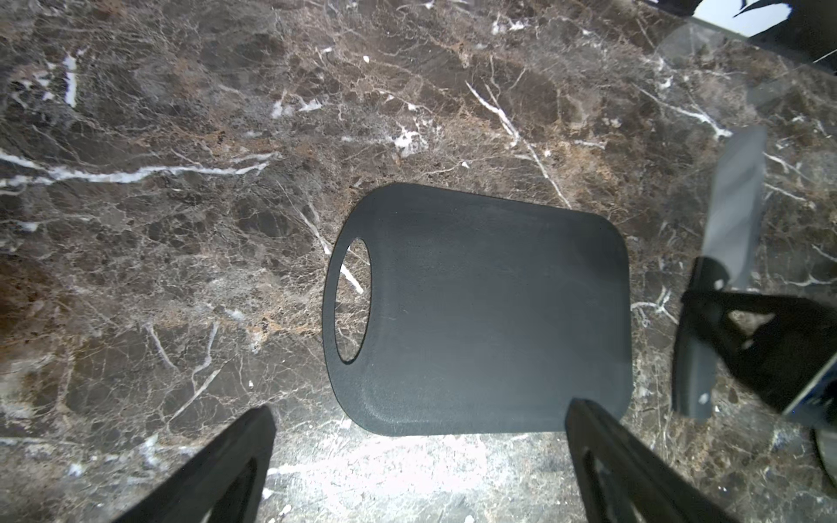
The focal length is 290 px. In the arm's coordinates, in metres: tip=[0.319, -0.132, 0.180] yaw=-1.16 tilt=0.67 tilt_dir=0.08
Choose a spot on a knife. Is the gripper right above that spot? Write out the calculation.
Knife: pixel (725, 264)
Spot straight below the gripper: (366, 350)
Error right in the picture ≈ 0.307 m
Error up in the picture ≈ 0.067 m
Picture right, in the arm's axes = (cos(yaw), sin(yaw)) = (cos(-1.16), sin(-1.16)) = (0.399, -0.917)
Picture up, in the arm's axes = (-sin(yaw), cos(yaw)) = (0.917, 0.399)
Move = error right · picture right + error up · picture up = 0.307 · (0.399, -0.917) + 0.067 · (0.917, 0.399) = (0.184, -0.255) m
New position = tip + move = (0.319, -0.132) + (0.184, -0.255) = (0.503, -0.387) m
Length of the move = √(0.184² + (-0.255)²) = 0.314 m
Lined up (within 0.02 m)? 0.314 ≥ 0.02, so no
